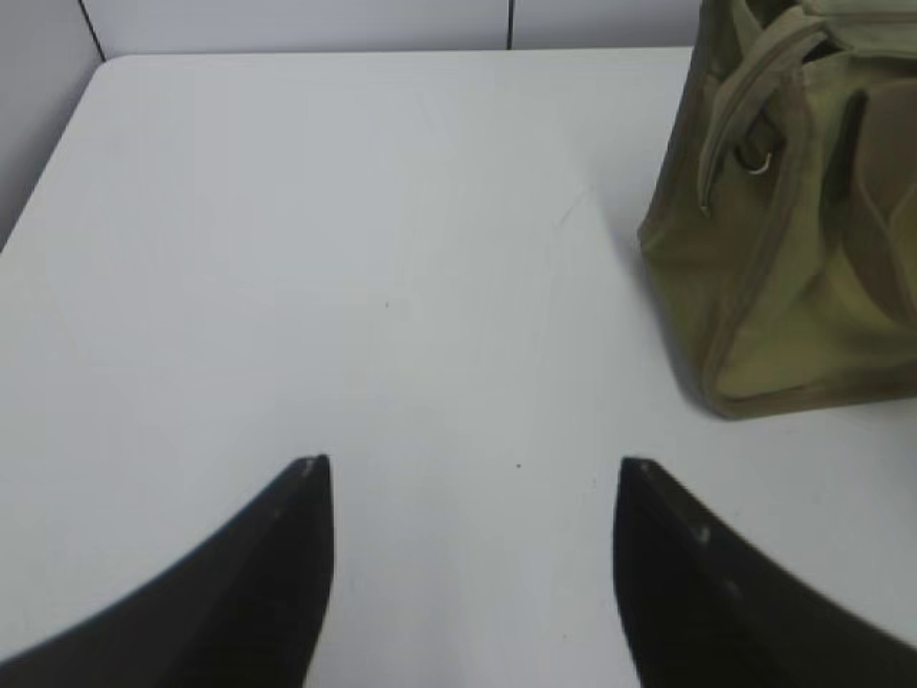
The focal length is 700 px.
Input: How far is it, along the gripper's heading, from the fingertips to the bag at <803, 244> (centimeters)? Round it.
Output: The bag at <803, 244>: 23 centimeters.
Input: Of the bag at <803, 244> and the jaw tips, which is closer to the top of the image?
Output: The bag at <803, 244> is nearer the top of the image than the jaw tips.
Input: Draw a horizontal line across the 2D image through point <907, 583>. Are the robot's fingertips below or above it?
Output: The robot's fingertips appear above point <907, 583> in the 2D image.
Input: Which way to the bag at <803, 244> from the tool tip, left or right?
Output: Right for the bag at <803, 244>.
